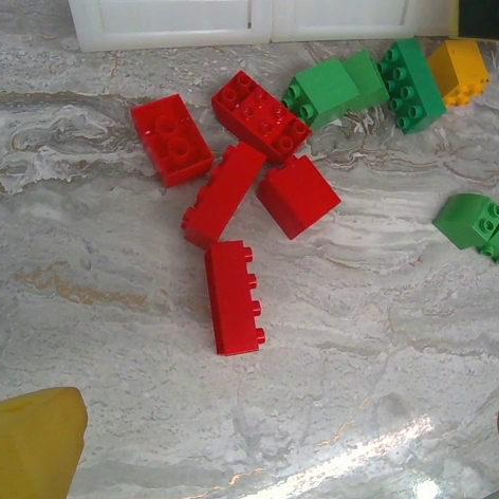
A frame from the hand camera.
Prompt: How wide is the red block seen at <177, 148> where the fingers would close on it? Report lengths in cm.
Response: Around 3.5 cm, I'd say.

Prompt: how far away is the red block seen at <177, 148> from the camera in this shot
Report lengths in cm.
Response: About 25.2 cm from the camera.

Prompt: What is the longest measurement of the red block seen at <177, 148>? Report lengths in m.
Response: Probably 0.051 m.

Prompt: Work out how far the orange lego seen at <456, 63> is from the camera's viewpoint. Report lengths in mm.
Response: I'd estimate 321 mm.

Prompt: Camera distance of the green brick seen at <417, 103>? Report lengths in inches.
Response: It's about 12.1 in away.

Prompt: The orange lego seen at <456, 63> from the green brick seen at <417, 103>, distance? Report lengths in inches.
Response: About 2.1 in apart.

